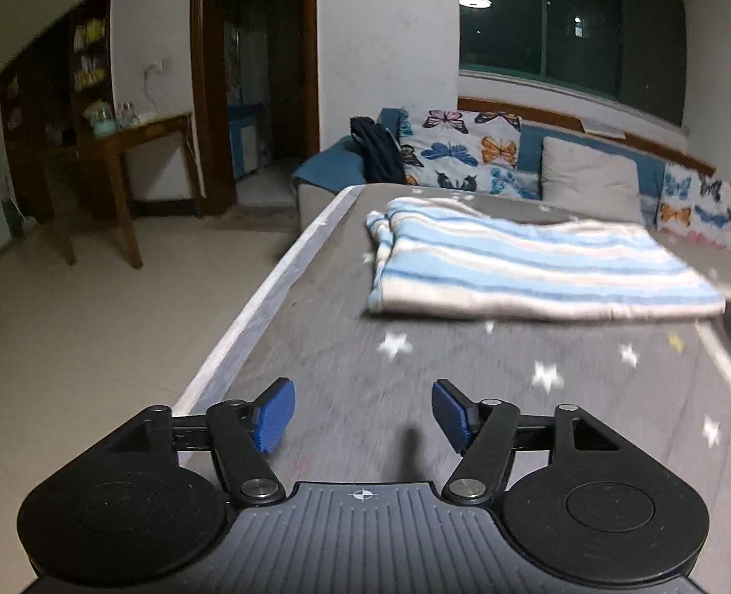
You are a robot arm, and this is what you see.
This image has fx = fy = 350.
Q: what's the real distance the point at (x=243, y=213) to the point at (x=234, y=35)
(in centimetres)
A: The distance is about 228 centimeters.
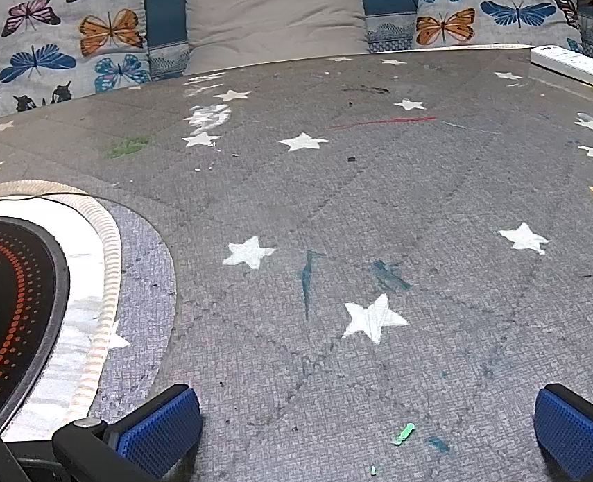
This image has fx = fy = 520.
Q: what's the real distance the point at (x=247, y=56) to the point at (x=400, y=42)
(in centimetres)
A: The distance is about 55 centimeters.
